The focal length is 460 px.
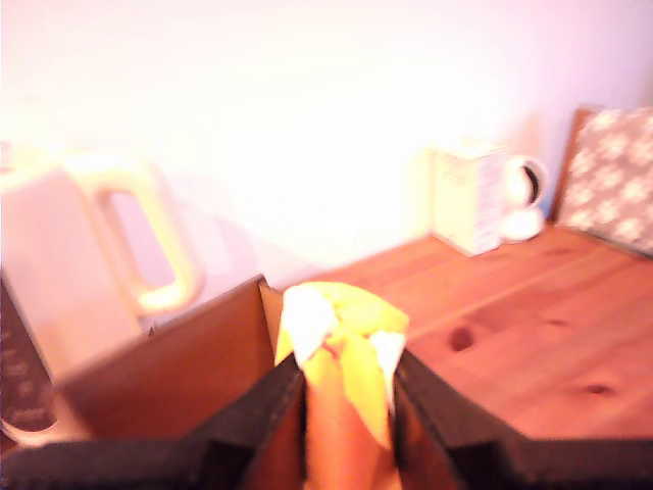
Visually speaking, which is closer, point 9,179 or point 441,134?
point 9,179

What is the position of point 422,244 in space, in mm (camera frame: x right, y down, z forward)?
(147, -7, 724)

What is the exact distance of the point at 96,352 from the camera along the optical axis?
0.406m

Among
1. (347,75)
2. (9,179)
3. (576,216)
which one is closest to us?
(9,179)

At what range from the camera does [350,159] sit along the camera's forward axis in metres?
0.621

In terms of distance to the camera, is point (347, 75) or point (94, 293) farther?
point (347, 75)

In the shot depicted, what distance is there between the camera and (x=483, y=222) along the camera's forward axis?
65.3 cm

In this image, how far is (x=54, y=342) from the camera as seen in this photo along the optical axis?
376mm

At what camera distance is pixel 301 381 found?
102 mm

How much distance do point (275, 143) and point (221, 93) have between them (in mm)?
86

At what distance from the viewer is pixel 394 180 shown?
2.195ft

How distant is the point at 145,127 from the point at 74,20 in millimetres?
111

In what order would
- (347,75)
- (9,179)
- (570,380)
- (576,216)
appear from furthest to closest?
(576,216) > (347,75) > (570,380) > (9,179)

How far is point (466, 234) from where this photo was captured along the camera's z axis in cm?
66.7

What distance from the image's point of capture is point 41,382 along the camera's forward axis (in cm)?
37.9

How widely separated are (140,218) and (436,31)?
1.446 feet

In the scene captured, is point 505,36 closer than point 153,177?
No

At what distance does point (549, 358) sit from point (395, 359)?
44.0 cm

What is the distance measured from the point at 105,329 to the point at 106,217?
0.099 metres

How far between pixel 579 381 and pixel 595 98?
55.3 centimetres

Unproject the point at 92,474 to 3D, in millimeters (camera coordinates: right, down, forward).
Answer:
(-29, 27, 56)

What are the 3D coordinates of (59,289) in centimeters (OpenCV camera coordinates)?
(-21.7, 3.3, 37.3)

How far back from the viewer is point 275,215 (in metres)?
0.605
